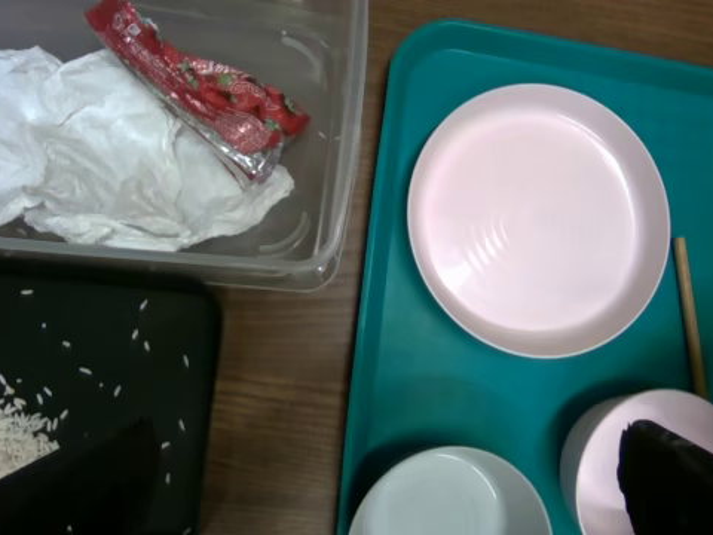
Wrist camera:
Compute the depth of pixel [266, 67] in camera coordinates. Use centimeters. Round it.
33
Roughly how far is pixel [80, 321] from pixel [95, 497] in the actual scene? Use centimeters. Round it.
26
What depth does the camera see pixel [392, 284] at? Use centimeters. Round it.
33
